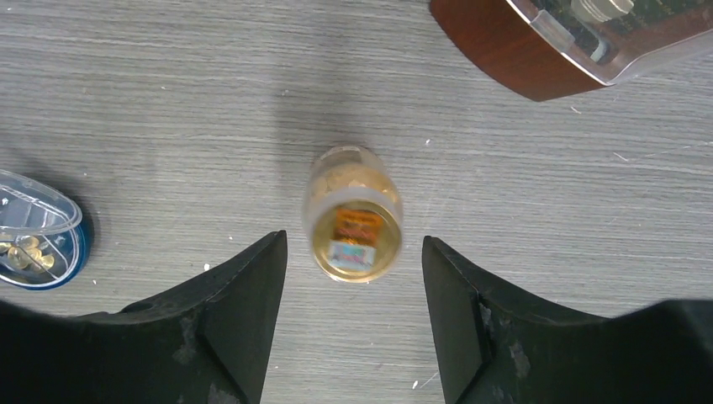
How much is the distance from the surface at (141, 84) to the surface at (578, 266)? 12.5 in.
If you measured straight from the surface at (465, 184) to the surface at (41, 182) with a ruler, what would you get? 10.9 in.
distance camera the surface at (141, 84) 8.5 in.
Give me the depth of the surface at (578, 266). 10.4 in.
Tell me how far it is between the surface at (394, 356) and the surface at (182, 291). 9.0 in.
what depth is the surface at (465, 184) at 9.5 in.
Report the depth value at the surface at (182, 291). 3.5 in.
